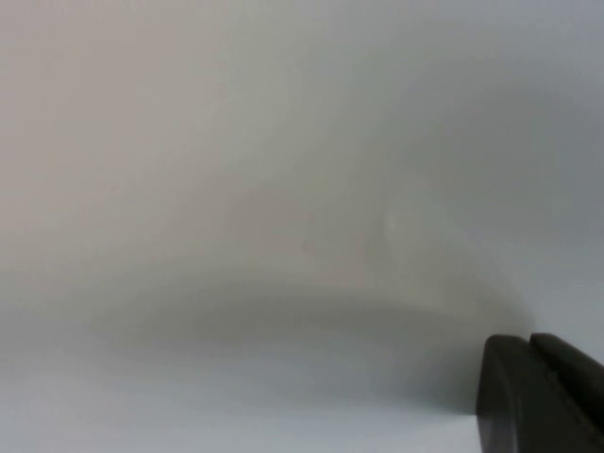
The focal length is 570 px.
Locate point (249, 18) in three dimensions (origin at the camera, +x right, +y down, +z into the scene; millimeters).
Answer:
(-10, -42, 113)

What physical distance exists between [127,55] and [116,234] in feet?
0.111

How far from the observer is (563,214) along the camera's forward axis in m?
0.119

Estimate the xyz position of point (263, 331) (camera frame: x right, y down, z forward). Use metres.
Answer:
(-0.007, 0.019, 0.113)

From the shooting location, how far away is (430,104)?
118mm

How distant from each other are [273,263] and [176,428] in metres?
0.036

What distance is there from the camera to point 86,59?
0.107 metres

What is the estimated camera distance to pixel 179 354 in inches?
4.31

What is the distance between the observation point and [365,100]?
116 mm

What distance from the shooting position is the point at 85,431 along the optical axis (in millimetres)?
105

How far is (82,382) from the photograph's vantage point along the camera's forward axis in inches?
4.13

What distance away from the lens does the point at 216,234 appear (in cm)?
11.1

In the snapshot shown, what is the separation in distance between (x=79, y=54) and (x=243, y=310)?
5.7cm

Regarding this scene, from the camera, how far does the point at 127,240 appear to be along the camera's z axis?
0.108m

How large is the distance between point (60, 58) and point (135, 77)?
0.044 ft

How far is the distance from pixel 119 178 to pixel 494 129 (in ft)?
0.249

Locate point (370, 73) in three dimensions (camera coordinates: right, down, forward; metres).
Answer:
(0.015, -0.033, 0.116)

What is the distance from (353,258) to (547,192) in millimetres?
43
